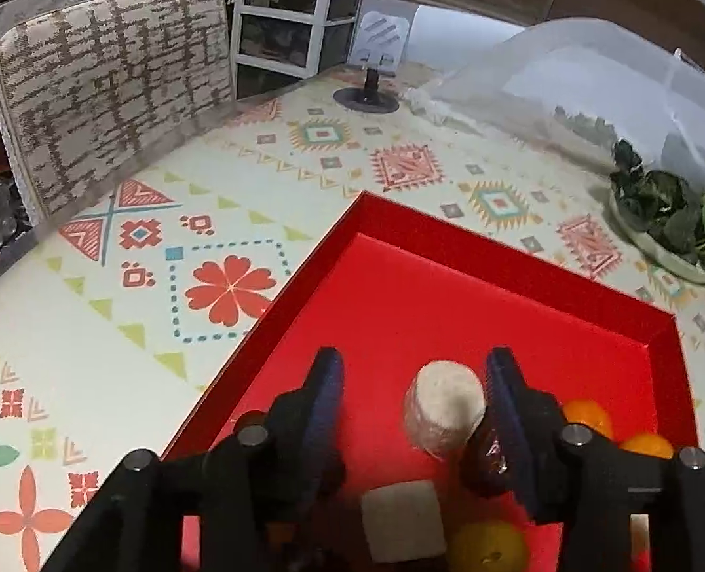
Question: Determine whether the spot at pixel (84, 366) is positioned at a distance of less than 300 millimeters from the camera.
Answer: yes

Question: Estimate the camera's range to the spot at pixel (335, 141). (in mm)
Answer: Around 370 millimeters.

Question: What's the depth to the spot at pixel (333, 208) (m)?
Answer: I'd say 0.296 meters.

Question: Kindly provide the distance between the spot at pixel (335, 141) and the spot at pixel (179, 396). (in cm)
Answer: Looks like 28.0 centimeters.

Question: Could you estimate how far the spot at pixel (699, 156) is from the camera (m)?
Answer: Estimated at 0.417 meters.

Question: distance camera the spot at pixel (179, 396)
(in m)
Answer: Approximately 0.178 meters.

